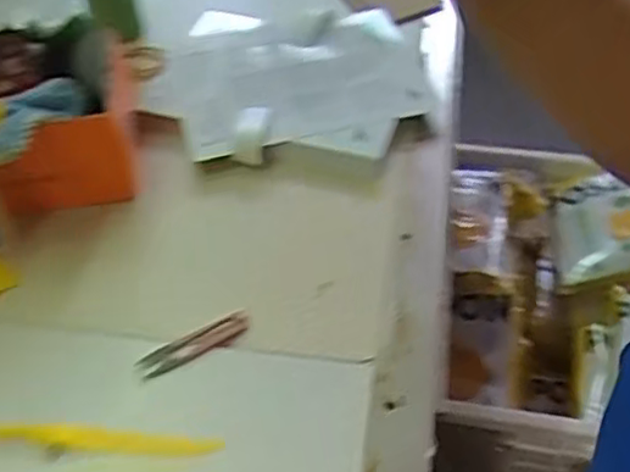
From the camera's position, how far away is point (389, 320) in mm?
711

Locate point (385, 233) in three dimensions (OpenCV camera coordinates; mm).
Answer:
(73, -3, 787)

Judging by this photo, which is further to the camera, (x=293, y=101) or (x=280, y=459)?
(x=293, y=101)

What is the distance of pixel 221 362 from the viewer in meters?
0.674

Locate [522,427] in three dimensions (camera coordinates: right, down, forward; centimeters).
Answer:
(32.6, 30.1, 120.7)

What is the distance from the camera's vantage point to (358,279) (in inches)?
29.40

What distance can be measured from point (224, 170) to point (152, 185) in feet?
0.277

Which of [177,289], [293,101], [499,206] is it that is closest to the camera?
[177,289]

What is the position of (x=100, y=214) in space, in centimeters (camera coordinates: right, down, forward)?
(-22.7, -2.3, 80.5)

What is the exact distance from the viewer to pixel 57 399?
64.5cm

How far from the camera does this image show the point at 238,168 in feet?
2.792

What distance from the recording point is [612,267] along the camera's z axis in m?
1.417

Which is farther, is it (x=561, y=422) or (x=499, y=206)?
(x=499, y=206)

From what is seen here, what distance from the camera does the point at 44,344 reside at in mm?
681

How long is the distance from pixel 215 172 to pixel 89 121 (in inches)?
6.28

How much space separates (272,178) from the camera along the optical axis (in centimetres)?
83.7

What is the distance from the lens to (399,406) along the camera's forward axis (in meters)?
0.646

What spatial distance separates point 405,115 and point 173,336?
0.392m

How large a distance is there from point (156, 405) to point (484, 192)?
2.950ft

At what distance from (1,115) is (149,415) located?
0.325 meters

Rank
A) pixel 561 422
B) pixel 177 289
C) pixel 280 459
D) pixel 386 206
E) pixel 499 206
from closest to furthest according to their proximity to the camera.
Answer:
pixel 280 459
pixel 177 289
pixel 386 206
pixel 561 422
pixel 499 206

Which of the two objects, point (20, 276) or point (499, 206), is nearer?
point (20, 276)

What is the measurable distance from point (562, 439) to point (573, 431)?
28 mm
